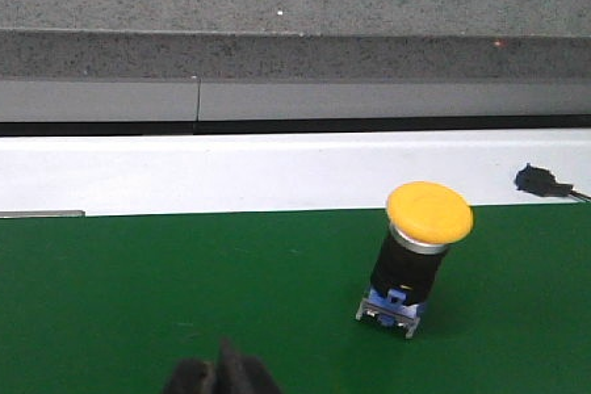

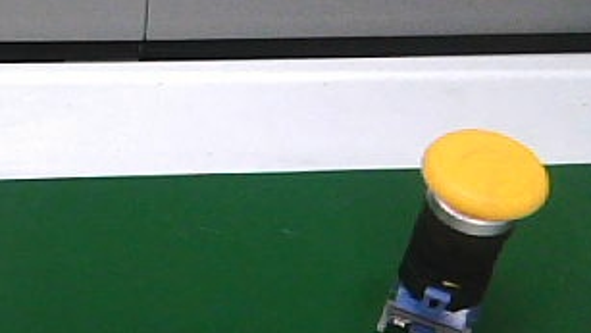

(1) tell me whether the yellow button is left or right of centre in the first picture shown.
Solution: right
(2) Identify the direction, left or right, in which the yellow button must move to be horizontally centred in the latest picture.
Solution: left
